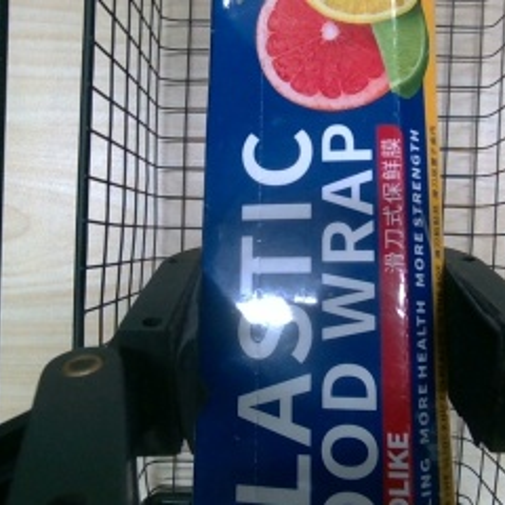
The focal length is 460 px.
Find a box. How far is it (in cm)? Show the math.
Location: (316, 253)
Edges: (202, 253), (442, 251)
Size in pixels = sqrt((442 - 202)^2 + (253 - 251)^2) = 240 px
Physical size ≈ 4.6 cm
Distance = focal length * physical size / size in pixels = 460 * 4.6 / 240 = 8.8 cm
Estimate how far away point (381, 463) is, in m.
0.080
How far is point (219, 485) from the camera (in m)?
0.084
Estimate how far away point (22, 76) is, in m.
0.197
